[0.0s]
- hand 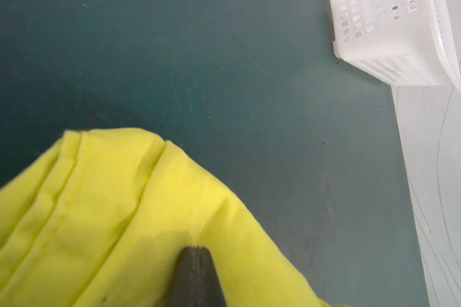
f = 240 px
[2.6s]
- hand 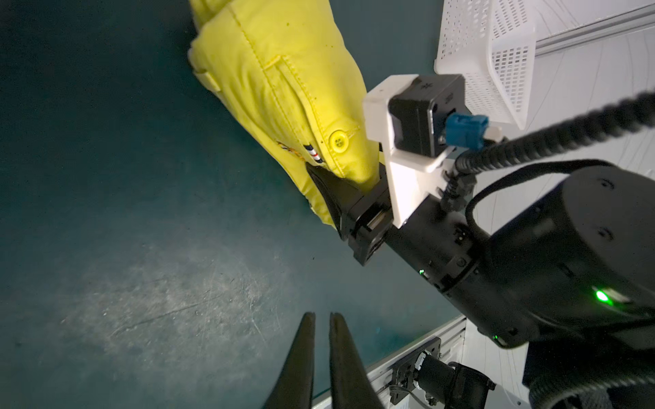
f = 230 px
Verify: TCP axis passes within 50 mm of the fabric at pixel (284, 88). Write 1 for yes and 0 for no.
0
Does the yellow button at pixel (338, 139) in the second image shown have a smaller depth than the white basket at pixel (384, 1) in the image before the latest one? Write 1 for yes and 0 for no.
1
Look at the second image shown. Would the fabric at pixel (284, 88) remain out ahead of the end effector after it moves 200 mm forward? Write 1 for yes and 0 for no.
0
